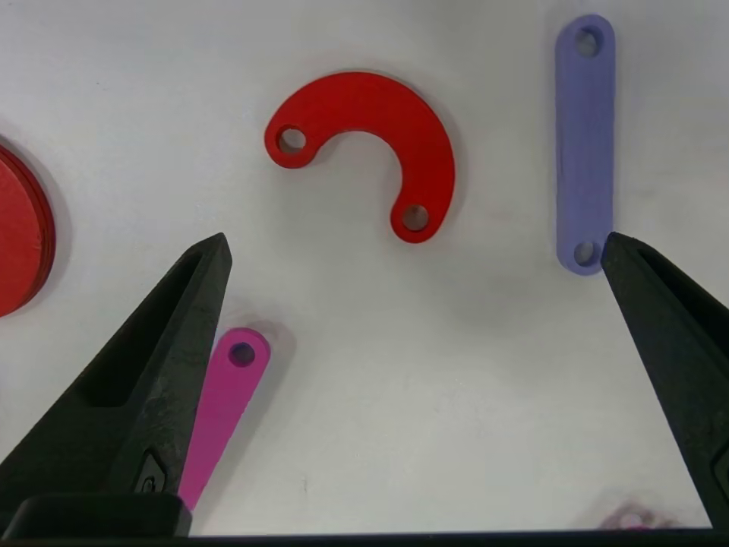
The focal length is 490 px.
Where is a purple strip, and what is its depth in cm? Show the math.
Position in the image: (585, 144)
Endpoints: (556, 145), (613, 145)
Apparent span = 613 - 556 = 57 px
True span ≈ 2.0 cm
Depth = focal length * true span / apparent span = 490 * 2.0 / 57 = 17.2 cm
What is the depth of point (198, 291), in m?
0.100
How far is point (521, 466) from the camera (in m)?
0.203
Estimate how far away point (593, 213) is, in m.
0.173
